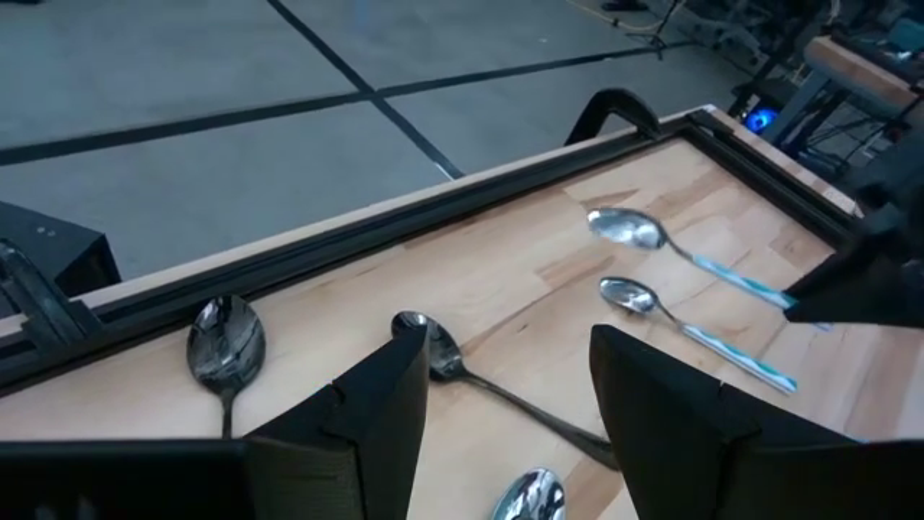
Along the tool axis, the striped handle at [777, 380] sits beyond the tool tip by 9.0 inches.
The distance separating the dark shiny spoon at [448, 369] from the fingertips is 7.3 inches.
The left/right displacement of the striped handle at [777, 380] relative to the tool tip is 9.6 inches to the right.
In this camera frame, the fingers aim at the striped handle at [777, 380] once they move down.
To reach the silver spoon at [225, 344], the hand has to go left.
